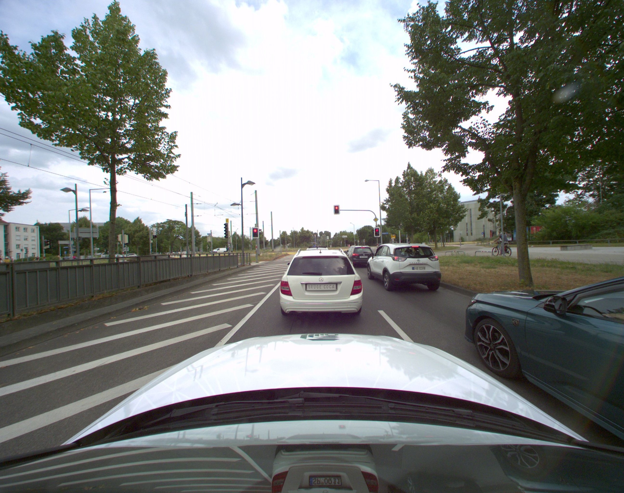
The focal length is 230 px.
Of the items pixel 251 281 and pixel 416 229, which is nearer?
pixel 251 281

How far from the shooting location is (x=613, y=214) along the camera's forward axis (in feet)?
113

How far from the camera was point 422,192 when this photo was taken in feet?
106

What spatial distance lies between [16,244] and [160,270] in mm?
109080

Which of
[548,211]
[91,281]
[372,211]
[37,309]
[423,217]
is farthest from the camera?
[548,211]

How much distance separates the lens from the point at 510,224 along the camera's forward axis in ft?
163

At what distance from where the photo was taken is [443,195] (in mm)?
37178

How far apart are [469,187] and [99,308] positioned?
11.7 metres

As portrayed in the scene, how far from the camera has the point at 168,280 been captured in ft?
27.7

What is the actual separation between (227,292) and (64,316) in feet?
12.4

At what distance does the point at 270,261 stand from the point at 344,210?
30.3 ft

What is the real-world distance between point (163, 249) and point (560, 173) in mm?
93542

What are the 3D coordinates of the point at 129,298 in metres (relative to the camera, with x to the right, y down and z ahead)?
(-5.08, 1.42, 6.36)

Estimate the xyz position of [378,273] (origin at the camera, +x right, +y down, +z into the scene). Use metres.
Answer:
(2.32, 1.03, 8.71)

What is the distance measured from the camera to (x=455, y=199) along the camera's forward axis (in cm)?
3767

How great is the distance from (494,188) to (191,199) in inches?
1236

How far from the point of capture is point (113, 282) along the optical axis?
19.8 ft

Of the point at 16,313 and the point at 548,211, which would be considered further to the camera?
the point at 548,211

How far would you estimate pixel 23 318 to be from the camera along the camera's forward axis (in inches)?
160

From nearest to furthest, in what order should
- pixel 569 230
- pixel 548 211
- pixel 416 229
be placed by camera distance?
pixel 416 229 → pixel 569 230 → pixel 548 211

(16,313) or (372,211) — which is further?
(372,211)

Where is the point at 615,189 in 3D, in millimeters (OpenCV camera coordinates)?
(50581, -9227, 39504)

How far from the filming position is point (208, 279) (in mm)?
10020
